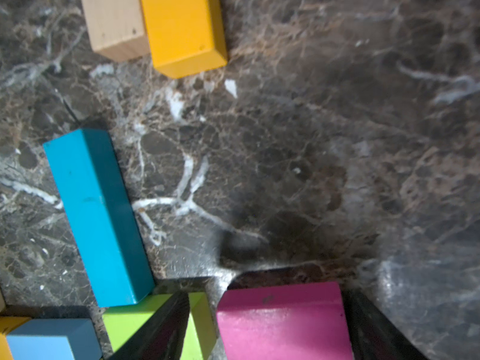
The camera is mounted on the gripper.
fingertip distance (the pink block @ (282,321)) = 1.1 cm.
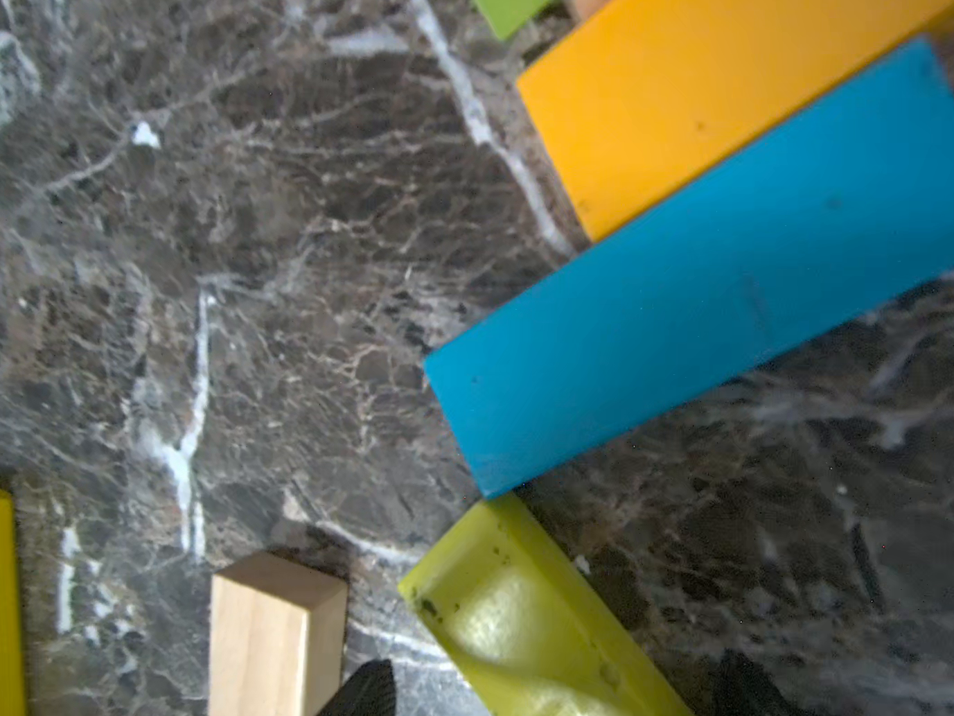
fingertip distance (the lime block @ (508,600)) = 2.0 cm.
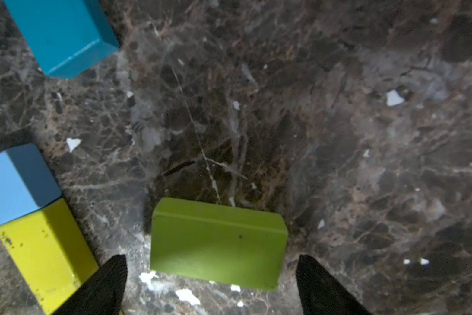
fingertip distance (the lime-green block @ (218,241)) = 1.3 cm.
